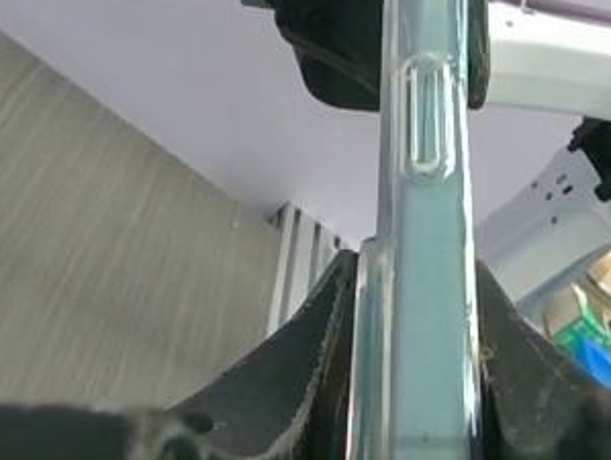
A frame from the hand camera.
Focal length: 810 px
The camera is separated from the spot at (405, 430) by 7.9 centimeters.
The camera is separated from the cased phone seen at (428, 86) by 10.3 centimeters.
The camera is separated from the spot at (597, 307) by 124.6 centimeters.
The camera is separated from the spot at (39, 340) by 58.0 centimeters.
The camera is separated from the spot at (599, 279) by 137.7 centimeters.
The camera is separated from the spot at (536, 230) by 54.4 centimeters.
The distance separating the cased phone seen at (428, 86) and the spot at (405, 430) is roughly 4.6 centimeters.
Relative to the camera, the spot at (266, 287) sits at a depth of 79.6 centimeters.
